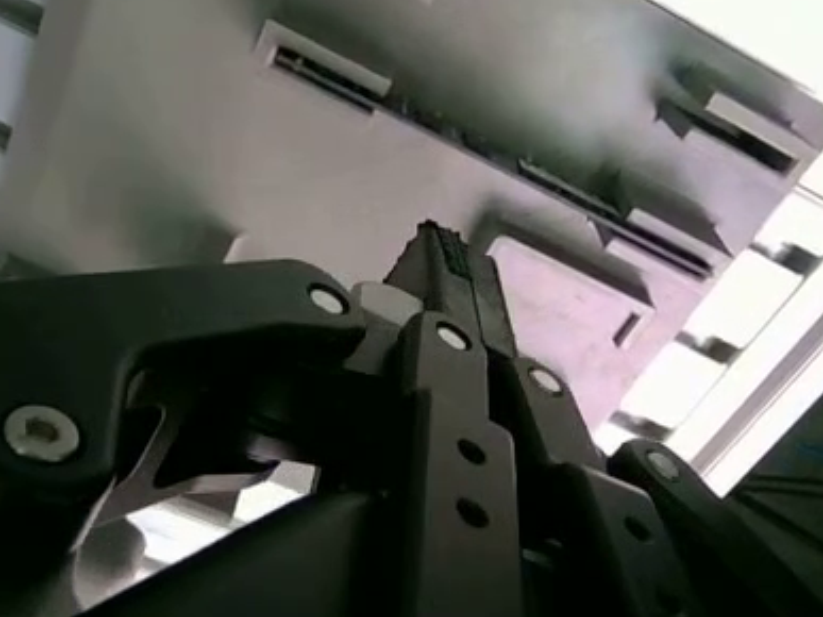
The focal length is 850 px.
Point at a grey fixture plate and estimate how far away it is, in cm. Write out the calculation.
Position in the image: (124, 126)
Edge pixels: (45, 21), (779, 198)
Size in pixels = √((779 - 45)² + (198 - 21)²) = 755 px
Real size ≈ 22.1 cm
Depth = focal length · real size / size in pixels = 850 · 22.1 / 755 = 24.9 cm
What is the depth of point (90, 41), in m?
0.239
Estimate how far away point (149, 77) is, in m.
0.243
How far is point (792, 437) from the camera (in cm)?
131.4
